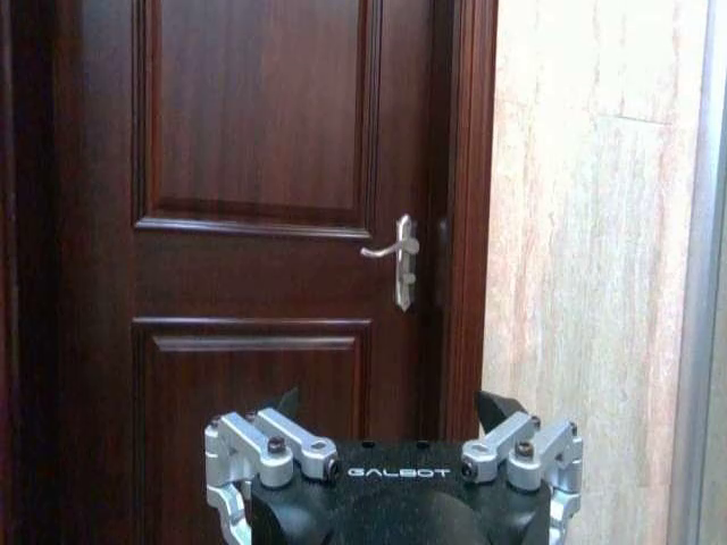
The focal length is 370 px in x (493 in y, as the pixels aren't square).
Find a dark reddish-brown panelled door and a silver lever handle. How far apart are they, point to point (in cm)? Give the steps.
Dark reddish-brown panelled door: pixel (255, 227), depth: about 71.2 cm
Silver lever handle: pixel (401, 254), depth: about 75.8 cm
Difference in the image plane: about 28.8 cm
Depth difference = 75.8 - 71.2 = 4.6 cm
Total distance = sqrt(difference in the image plane^2 + depth difference^2) = sqrt(28.8^2 + 4.6^2) = 29.2 cm
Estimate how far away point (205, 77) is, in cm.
68.3
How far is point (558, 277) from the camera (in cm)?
74.8
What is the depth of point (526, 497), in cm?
12.2
